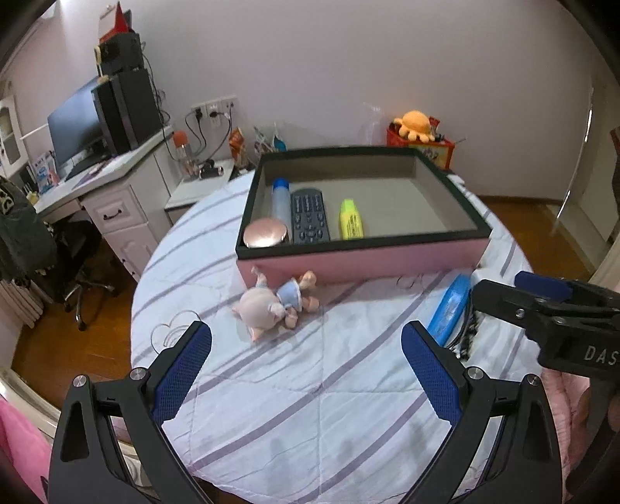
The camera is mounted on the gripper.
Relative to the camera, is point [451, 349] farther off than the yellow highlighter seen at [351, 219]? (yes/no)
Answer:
no
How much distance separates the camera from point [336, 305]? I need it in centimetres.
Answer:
23 cm
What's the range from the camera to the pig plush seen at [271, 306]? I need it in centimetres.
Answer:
20 cm
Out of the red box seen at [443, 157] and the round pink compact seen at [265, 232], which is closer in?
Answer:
the round pink compact
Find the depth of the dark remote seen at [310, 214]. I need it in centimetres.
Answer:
30 cm
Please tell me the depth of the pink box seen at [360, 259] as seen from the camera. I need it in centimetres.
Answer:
22 cm
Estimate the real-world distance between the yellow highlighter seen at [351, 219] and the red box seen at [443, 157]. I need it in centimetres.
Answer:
108 cm
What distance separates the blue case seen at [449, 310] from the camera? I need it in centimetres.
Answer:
19 cm
